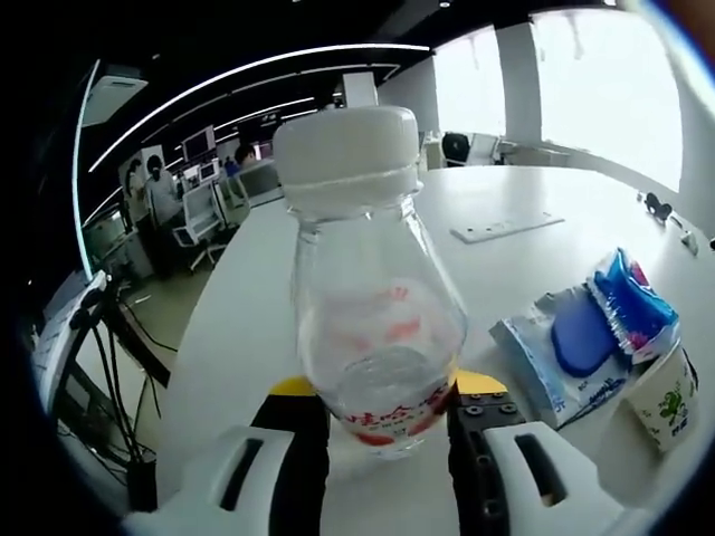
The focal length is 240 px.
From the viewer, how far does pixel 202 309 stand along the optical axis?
0.935 ft

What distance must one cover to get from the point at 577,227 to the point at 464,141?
2.039m

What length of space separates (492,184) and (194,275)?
9.597 ft

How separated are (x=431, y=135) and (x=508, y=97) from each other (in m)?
1.336

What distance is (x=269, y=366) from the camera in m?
0.199

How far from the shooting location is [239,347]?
22.0cm

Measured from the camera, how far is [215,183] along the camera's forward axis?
7.552 feet

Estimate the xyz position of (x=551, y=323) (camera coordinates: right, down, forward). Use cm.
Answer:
(16.8, 4.7, 18.4)

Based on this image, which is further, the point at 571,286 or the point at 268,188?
the point at 268,188

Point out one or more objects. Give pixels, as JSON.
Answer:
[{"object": "blue snack bag", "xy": [637, 312]}, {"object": "clear plastic bottle", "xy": [369, 302]}, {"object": "white paper cup", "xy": [665, 396]}]

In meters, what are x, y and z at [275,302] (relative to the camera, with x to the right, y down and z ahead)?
(-0.135, 0.035, 0.284)

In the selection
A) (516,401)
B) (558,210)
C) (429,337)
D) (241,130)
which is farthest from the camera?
(241,130)

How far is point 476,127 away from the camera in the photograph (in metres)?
2.862

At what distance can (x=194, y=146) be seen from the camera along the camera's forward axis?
6.418 ft

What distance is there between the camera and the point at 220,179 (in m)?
2.386

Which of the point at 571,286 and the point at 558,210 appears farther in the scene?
the point at 558,210

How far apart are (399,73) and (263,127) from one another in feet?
12.145

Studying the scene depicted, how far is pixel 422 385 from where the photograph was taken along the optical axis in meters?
0.066
